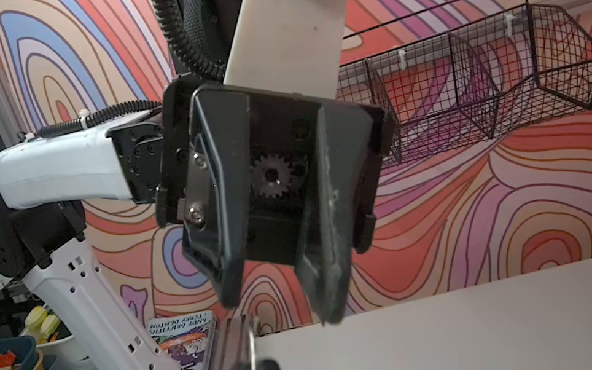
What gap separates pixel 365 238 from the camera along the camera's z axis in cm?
17.7

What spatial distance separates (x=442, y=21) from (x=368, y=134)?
0.564m

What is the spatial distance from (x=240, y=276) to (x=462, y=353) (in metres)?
0.576

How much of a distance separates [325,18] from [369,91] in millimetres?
505

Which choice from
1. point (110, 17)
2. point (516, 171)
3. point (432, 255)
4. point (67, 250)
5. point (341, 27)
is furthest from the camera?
point (432, 255)

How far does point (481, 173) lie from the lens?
742 mm

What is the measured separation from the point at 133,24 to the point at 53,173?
0.370 m

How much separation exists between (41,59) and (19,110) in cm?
9.7

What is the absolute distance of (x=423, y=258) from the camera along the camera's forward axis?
2.608 feet

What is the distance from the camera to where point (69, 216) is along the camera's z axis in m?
0.431

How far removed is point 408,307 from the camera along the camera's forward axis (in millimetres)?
728

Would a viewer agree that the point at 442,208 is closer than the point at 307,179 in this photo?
No

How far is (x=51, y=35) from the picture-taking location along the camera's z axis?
0.628 meters

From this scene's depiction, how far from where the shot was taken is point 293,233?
181 mm

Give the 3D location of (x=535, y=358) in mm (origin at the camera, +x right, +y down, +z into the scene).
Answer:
(306, 206, 591)

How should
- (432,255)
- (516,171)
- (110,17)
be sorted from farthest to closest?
(432,255) > (516,171) > (110,17)

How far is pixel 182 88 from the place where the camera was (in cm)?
22.1

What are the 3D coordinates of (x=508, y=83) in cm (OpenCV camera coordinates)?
(32.7, -15.1, 67.0)

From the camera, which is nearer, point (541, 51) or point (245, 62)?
point (245, 62)

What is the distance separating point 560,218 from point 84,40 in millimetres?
855

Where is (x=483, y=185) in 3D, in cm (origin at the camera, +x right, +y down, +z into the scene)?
(31.7, -0.3, 74.9)

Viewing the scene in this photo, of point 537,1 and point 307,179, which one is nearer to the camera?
point 307,179

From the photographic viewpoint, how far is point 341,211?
0.459 ft
